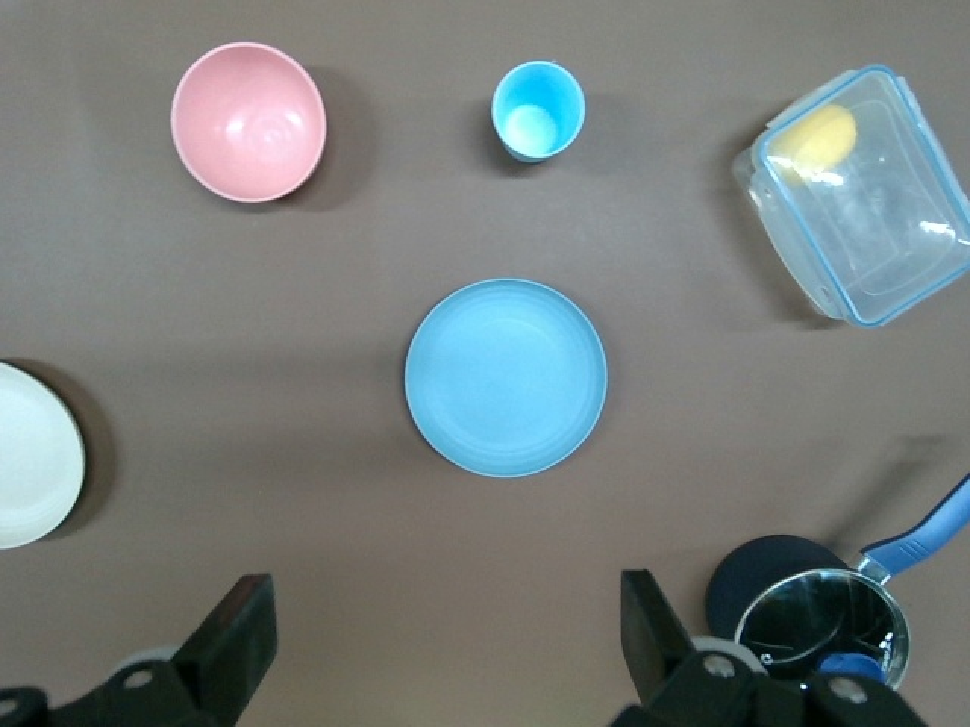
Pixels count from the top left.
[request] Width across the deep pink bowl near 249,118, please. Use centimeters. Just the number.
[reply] 13.5
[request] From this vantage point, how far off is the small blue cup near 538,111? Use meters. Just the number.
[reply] 0.550
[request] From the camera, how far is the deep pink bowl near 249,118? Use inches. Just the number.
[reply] 21.5
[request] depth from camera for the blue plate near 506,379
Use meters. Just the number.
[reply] 0.598
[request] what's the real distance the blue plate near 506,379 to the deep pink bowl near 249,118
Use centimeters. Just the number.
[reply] 35.0
